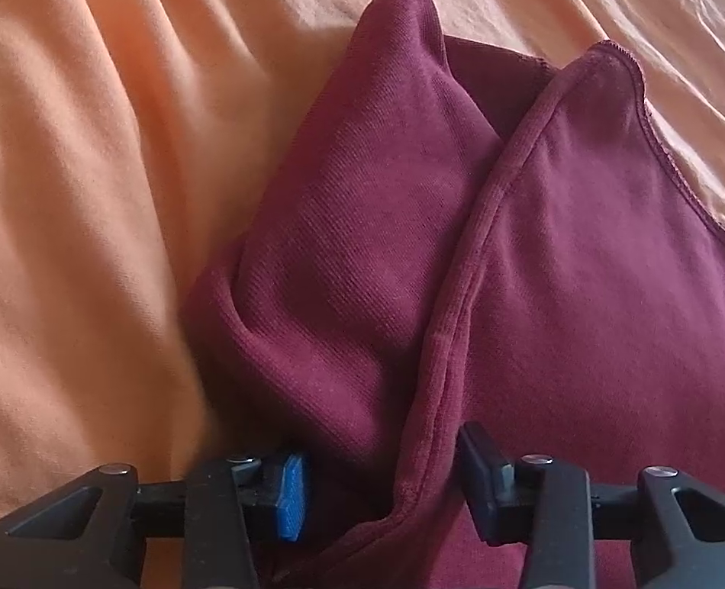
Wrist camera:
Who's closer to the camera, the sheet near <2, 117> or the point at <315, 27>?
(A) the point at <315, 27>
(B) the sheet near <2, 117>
(B) the sheet near <2, 117>
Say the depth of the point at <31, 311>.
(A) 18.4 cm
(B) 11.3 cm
(B) 11.3 cm
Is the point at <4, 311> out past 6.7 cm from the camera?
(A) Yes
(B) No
(A) Yes
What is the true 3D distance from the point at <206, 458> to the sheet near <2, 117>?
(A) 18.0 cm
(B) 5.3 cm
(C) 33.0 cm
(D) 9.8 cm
(D) 9.8 cm
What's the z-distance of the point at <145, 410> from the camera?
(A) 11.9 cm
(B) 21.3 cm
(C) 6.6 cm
(A) 11.9 cm
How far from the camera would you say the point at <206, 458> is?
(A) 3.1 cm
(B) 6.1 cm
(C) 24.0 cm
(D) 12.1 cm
(D) 12.1 cm
